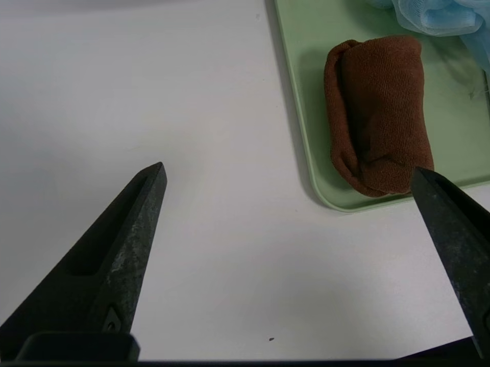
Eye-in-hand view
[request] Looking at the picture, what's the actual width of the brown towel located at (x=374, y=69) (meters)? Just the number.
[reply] 0.072
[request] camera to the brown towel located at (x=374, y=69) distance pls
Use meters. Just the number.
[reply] 0.254
